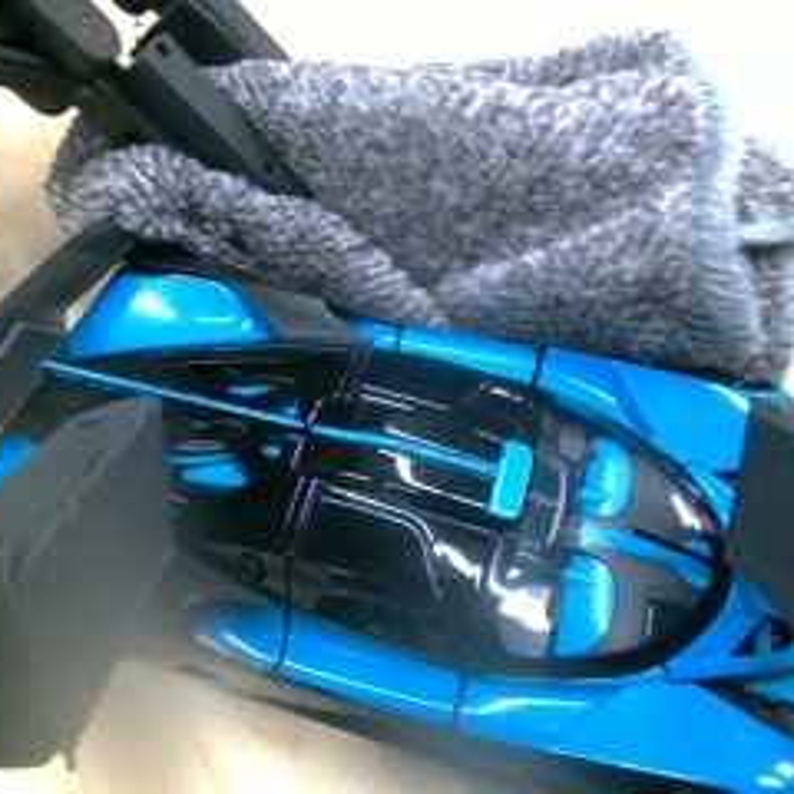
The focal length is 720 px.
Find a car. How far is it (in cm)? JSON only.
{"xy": [451, 580], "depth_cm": 9.4}
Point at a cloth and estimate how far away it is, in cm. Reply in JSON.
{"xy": [550, 206], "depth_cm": 11.8}
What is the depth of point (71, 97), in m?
0.12
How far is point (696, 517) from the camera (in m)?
0.10
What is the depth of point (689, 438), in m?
0.11
